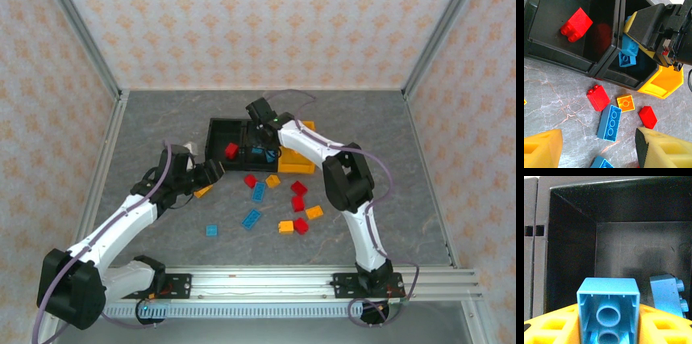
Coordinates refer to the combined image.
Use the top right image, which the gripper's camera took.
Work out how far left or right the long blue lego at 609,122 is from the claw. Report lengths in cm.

right: 2.2

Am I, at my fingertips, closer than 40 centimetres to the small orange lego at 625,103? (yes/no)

Yes

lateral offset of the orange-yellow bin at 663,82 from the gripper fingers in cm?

right: 17.9

